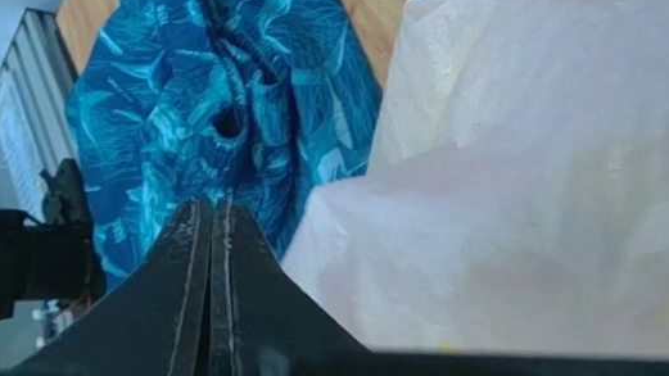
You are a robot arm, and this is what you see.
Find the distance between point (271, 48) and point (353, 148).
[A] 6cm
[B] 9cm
B

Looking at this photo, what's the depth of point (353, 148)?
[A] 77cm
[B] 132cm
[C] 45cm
C

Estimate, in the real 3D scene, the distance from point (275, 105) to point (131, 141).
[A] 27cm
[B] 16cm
B

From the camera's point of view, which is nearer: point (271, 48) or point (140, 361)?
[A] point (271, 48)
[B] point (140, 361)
B

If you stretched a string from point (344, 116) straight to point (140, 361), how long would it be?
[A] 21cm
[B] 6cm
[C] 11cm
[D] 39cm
D

